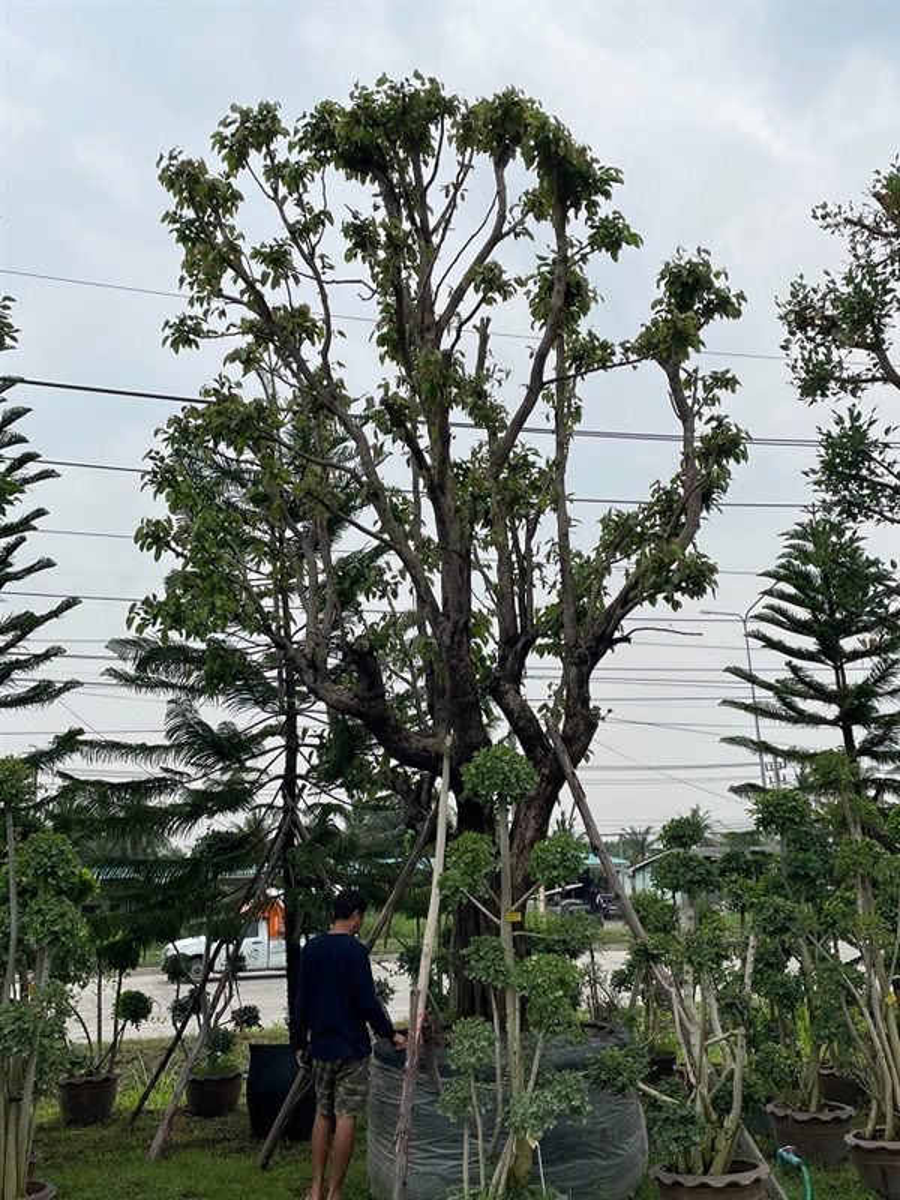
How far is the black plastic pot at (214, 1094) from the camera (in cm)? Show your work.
Edges: (186, 1094), (241, 1094)
Real span: about 35.2 cm
Span in the image = 241 - 186 = 55 px
Focal length: about 1120 px
Distance from the camera = focal length * real span / span in the image = 1120 * 35.2 / 55 = 716.8 cm
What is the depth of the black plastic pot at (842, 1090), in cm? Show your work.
Edges: (818, 1076), (866, 1099)
Real span: about 30.3 cm
Span in the image = sqrt((866 - 818)^2 + (1099 - 1076)^2) = 53 px
Distance from the camera = focal length * real span / span in the image = 1120 * 30.3 / 53 = 640.3 cm
